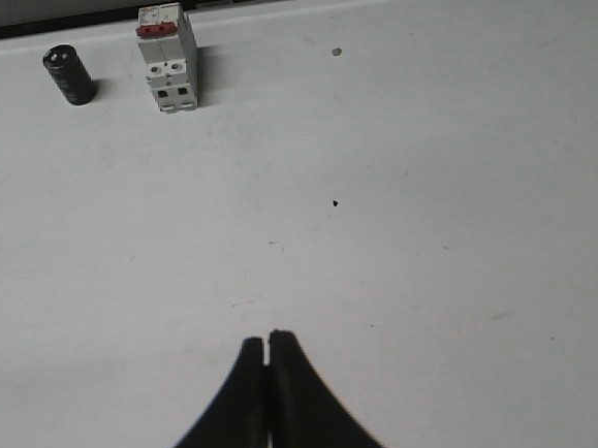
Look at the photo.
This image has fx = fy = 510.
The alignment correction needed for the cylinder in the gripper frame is 181 millimetres to the left and 57 millimetres up.
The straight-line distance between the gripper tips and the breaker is 365 millimetres.
